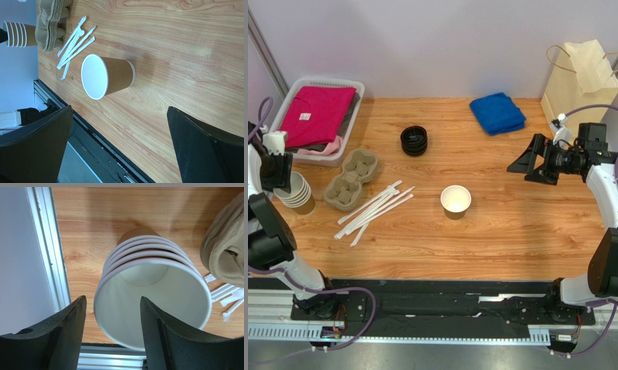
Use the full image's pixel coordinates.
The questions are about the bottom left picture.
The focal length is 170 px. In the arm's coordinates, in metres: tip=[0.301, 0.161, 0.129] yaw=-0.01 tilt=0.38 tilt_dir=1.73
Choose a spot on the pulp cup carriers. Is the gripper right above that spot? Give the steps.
Pulp cup carriers: pixel (243, 244)
Spot straight below the gripper: (119, 254)
Gap right in the picture ≈ 0.161 m
Gap up in the picture ≈ 0.030 m
Picture right, in the arm's axes = (cos(yaw), sin(yaw)) = (cos(-0.01), sin(-0.01)) = (1.000, -0.010)
Picture up, in the arm's axes = (-sin(yaw), cos(yaw)) = (0.010, 1.000)
Move = gap right · picture right + gap up · picture up = 0.161 · (1.000, -0.010) + 0.030 · (0.010, 1.000) = (0.161, 0.028) m
New position = tip + move = (0.301, 0.161) + (0.161, 0.028) = (0.462, 0.189) m
Length of the move = √(0.161² + 0.028²) = 0.163 m
Lined up (within 0.02 m)? 0.163 ≥ 0.02, so no
